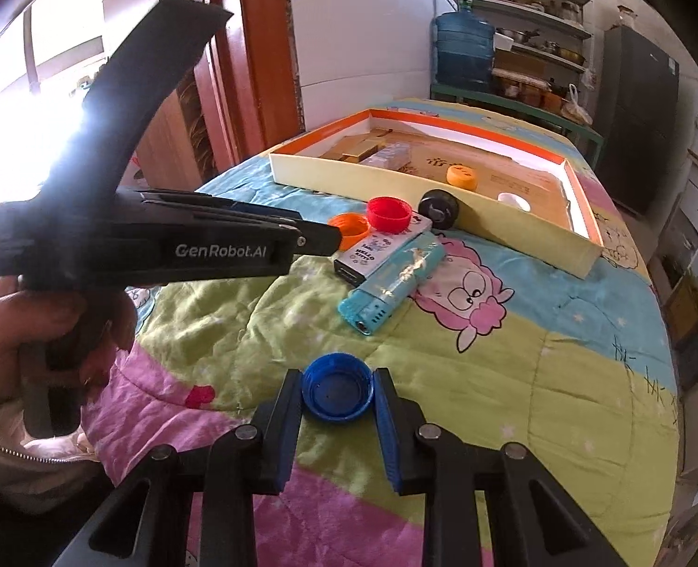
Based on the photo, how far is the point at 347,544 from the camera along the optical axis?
7.5cm

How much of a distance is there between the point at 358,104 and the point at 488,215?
0.505 meters

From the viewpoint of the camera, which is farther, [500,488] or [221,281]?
[221,281]

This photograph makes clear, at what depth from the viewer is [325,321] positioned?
15.1 cm

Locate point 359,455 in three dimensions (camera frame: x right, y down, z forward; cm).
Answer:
(0.5, 7.0, 10.2)

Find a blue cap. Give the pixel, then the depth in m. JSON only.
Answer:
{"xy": [336, 393], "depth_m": 0.119}

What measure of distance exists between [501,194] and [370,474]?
237 millimetres

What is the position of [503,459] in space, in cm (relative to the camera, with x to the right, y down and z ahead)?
(4.4, 4.8, 6.1)

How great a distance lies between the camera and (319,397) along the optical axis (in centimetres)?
11.7

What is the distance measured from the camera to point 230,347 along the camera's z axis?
0.463 feet

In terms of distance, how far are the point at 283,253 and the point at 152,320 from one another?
12.0cm

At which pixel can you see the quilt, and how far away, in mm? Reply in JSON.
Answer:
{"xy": [506, 374], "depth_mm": 123}

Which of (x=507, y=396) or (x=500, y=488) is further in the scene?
(x=507, y=396)

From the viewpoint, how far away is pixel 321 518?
0.083 meters

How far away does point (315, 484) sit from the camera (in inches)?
3.67

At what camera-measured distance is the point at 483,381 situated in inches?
4.79

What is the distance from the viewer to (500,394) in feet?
0.381

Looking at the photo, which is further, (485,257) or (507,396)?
(485,257)

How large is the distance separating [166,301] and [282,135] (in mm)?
330
